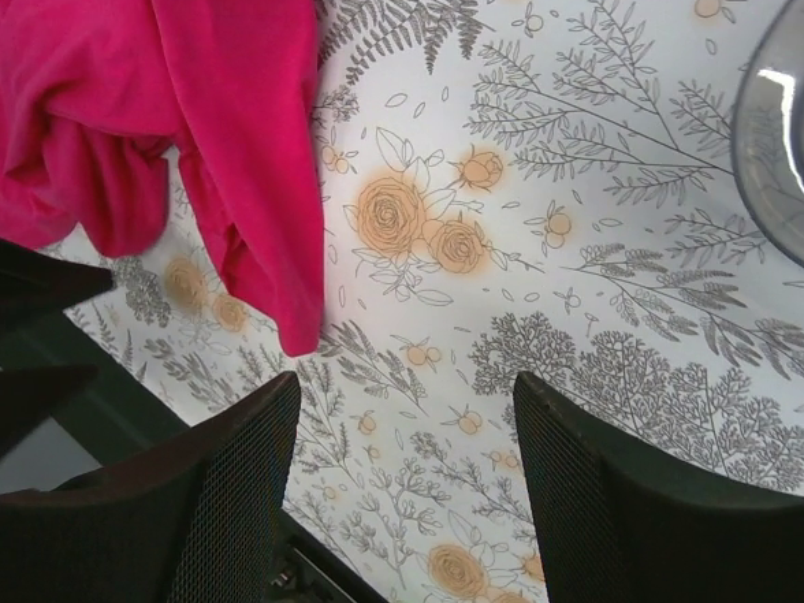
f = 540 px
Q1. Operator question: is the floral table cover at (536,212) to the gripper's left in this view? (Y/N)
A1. N

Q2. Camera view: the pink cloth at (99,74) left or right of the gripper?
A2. left

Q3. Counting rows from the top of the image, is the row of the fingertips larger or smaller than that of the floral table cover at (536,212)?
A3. larger

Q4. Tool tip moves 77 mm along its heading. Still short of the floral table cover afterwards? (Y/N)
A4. Y

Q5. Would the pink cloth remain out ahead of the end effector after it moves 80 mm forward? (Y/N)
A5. Y

